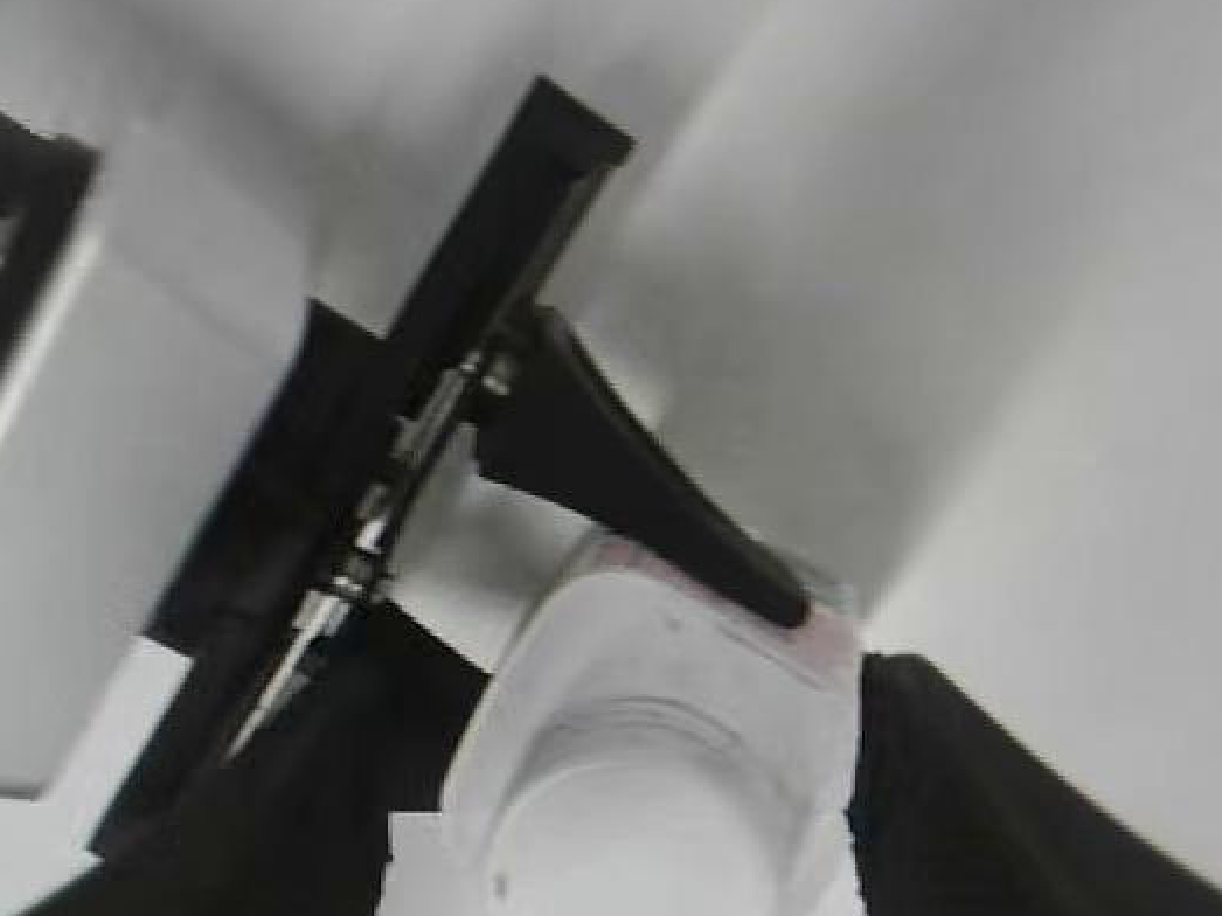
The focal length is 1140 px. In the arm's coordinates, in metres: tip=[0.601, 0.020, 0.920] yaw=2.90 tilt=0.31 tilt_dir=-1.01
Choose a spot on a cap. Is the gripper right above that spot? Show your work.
Cap: at (643, 882)
Where the gripper would land: (692, 602)
Gap right in the picture ~ -0.001 m
Gap up in the picture ~ -0.026 m
Picture right, in the arm's axes = (cos(yaw), sin(yaw)) = (cos(2.90), sin(2.90)) = (-0.971, 0.239)
Picture up, in the arm's axes = (-sin(yaw), cos(yaw)) = (-0.239, -0.971)
Move = gap right * picture right + gap up * picture up = -0.001 * (-0.971, 0.239) + (-0.026) * (-0.239, -0.971) = (0.007, 0.025) m
Goal = tip + move = (0.601, 0.020) + (0.007, 0.025) = (0.608, 0.045) m
Length of the move = sqrt(0.007**2 + 0.025**2) = 0.026 m
Lined up (within 0.02 m)? 0.026 >= 0.02, so no
